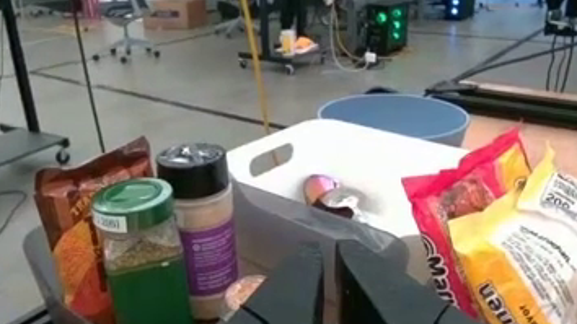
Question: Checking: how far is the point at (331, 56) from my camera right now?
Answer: 4780 millimeters.

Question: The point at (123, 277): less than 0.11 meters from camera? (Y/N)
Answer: N.

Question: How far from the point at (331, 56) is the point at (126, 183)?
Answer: 4609 millimeters.

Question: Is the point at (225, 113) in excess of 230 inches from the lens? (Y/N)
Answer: N.

